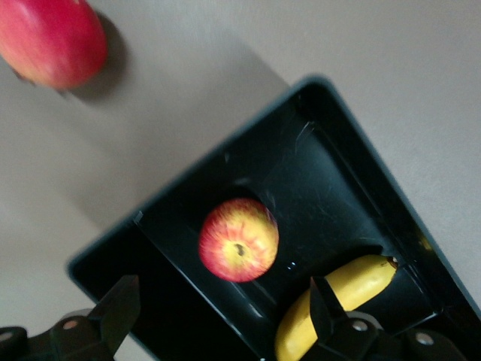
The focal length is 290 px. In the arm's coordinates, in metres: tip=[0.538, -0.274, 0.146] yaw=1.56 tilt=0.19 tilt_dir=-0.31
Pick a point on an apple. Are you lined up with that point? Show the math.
Apple: at (239, 233)
Going straight down, the gripper lands at: (236, 228)
Error right in the image ≈ 0.002 m
Error up in the image ≈ -0.004 m
Image right, in the arm's axes = (cos(yaw), sin(yaw)) = (cos(1.56), sin(1.56)) = (0.011, 1.000)
Image up, in the arm's axes = (-sin(yaw), cos(yaw)) = (-1.000, 0.011)
Move = error right × image right + error up × image up = 0.002 × (0.011, 1.000) + (-0.004) × (-1.000, 0.011) = (0.004, 0.002) m
New position = tip + move = (0.538, -0.274) + (0.004, 0.002) = (0.542, -0.272) m
Distance to move = √(0.004² + 0.002²) = 0.004 m
Lined up (within 0.02 m)? 0.004 < 0.02, so yes
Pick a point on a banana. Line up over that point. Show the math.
Banana: at (356, 282)
Going straight down, the gripper lands at: (236, 228)
Error right in the image ≈ 0.116 m
Error up in the image ≈ -0.072 m
Image right, in the arm's axes = (cos(yaw), sin(yaw)) = (cos(1.56), sin(1.56)) = (0.011, 1.000)
Image up, in the arm's axes = (-sin(yaw), cos(yaw)) = (-1.000, 0.011)
Move = error right × image right + error up × image up = 0.116 × (0.011, 1.000) + (-0.072) × (-1.000, 0.011) = (0.073, 0.115) m
New position = tip + move = (0.538, -0.274) + (0.073, 0.115) = (0.611, -0.159) m
Distance to move = √(0.073² + 0.115²) = 0.136 m
Lined up to begin with (within 0.02 m)? 0.136 ≥ 0.02, so no
